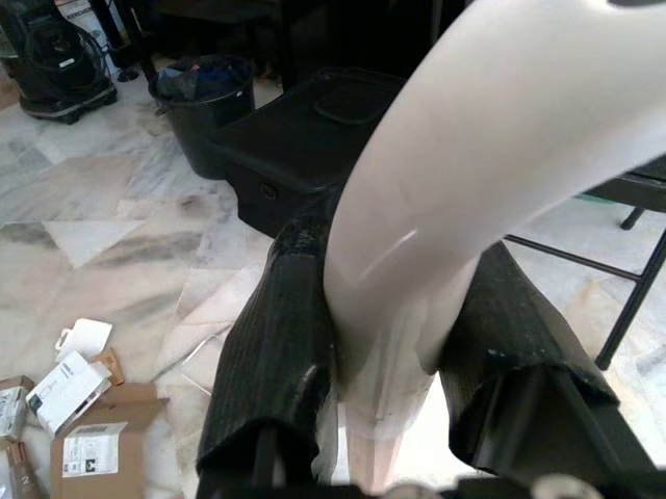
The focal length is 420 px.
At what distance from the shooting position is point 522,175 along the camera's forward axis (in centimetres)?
6.8

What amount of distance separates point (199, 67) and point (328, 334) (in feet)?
4.28

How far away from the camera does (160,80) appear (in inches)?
47.12

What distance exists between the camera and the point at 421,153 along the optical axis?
0.08m

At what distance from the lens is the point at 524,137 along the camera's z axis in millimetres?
65

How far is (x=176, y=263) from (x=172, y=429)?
1.418 ft

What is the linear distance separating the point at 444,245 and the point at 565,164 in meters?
0.02

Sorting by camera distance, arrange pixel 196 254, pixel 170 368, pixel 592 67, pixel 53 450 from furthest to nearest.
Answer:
pixel 196 254 → pixel 170 368 → pixel 53 450 → pixel 592 67

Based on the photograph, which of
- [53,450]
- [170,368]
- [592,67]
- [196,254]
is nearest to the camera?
[592,67]

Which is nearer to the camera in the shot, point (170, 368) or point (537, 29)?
point (537, 29)

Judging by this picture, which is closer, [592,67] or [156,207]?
[592,67]

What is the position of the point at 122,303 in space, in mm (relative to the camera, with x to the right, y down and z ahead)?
(-514, 149, 1027)

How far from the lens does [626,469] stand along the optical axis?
67 millimetres

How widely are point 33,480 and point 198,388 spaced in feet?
1.01

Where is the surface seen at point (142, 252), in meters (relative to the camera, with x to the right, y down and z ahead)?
(-0.517, 0.028, 1.140)

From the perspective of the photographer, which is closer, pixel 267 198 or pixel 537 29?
pixel 537 29

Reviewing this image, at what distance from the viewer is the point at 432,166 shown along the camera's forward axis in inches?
2.96

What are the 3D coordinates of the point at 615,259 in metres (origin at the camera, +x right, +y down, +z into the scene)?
(0.680, 0.043, 1.012)

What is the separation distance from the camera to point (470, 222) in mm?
75

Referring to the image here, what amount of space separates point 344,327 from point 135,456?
823 millimetres

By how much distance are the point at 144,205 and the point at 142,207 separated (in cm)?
1.0

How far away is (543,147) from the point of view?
6.5 cm

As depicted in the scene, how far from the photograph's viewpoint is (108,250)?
115.7cm
